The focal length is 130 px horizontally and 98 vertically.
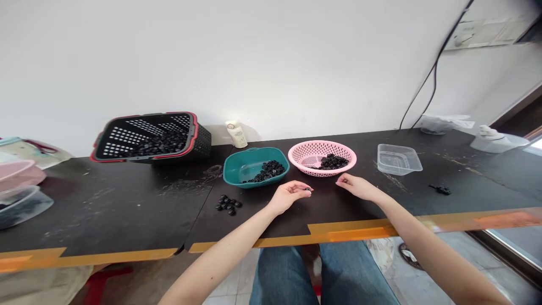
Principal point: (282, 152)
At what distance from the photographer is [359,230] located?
31.7cm

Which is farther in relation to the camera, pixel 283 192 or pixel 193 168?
pixel 193 168

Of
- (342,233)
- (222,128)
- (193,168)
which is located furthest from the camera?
(222,128)

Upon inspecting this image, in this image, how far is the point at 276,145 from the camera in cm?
82.5

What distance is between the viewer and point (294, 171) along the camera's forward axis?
0.581 meters

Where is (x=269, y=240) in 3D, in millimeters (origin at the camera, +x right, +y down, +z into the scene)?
(-31, 278, 317)

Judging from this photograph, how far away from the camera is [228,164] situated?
0.478 metres

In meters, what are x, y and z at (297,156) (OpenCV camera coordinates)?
(0.062, 0.021, 0.561)

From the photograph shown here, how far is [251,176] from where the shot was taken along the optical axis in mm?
507

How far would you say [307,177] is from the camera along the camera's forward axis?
531 millimetres

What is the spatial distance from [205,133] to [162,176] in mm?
297

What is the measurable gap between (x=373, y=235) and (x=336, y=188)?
0.177 metres

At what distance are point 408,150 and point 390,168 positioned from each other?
0.444 ft

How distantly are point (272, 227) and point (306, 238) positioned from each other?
8.9 cm

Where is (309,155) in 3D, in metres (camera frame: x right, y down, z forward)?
(0.118, 0.015, 0.595)

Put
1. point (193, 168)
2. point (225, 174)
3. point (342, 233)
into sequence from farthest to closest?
point (193, 168) → point (225, 174) → point (342, 233)

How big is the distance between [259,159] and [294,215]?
30.4 centimetres

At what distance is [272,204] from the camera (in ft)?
1.089

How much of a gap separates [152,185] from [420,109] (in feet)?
4.275

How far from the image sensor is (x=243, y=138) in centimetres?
68.9

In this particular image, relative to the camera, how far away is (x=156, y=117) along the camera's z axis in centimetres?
55.6

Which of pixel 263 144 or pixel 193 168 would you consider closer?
pixel 193 168
